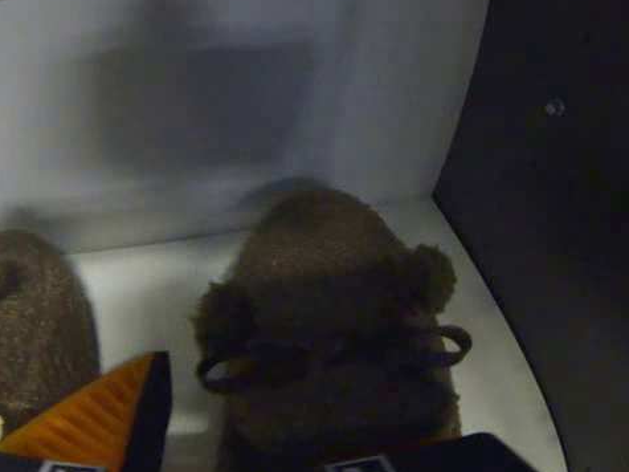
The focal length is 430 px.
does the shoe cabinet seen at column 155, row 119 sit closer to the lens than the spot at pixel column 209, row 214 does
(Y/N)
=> Y
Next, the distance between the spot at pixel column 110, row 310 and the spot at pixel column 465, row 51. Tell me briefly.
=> Close to 8.4 inches.
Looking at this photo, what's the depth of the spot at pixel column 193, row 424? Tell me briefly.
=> Its depth is about 6.4 inches.
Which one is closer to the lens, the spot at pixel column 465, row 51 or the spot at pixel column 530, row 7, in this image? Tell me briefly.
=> Closer: the spot at pixel column 530, row 7
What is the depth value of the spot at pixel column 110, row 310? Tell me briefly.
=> Close to 7.5 inches.
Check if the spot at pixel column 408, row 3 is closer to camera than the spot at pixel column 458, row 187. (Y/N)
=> Y
